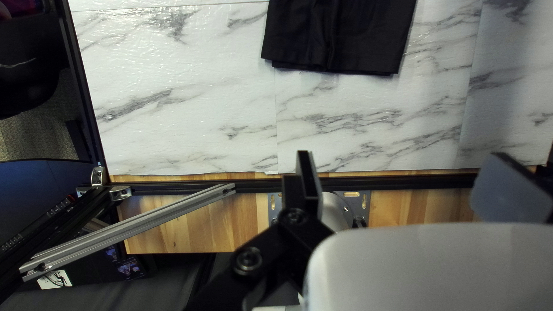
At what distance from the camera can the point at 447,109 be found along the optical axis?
19.45 inches

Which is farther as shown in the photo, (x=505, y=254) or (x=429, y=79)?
(x=429, y=79)

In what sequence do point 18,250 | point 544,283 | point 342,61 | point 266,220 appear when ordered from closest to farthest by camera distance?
1. point 544,283
2. point 18,250
3. point 342,61
4. point 266,220

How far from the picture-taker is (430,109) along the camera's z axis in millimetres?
494

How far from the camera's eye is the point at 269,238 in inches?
4.06

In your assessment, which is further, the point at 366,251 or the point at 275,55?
the point at 275,55

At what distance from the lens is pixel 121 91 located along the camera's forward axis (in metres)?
0.499

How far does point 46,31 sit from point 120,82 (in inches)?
21.30

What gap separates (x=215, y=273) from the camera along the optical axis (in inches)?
42.56

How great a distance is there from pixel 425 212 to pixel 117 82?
58.7 centimetres

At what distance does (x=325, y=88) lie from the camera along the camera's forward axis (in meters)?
0.488

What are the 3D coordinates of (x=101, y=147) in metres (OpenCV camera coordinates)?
(-0.293, -0.018, 0.536)

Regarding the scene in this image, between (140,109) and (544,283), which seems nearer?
(544,283)

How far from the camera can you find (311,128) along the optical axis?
0.511m

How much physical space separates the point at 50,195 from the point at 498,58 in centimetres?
100.8

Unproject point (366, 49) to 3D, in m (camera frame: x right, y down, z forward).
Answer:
(0.148, -0.163, 0.457)

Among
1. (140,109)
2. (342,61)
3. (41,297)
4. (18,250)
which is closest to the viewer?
(18,250)

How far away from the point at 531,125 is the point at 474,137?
8.9 centimetres

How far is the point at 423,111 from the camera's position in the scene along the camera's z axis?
49.6cm

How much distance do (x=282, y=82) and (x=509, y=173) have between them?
389 millimetres

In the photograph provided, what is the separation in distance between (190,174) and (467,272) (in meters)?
0.512

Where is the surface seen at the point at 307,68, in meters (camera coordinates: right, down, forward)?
(0.062, -0.139, 0.475)

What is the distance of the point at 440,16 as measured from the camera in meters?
0.449
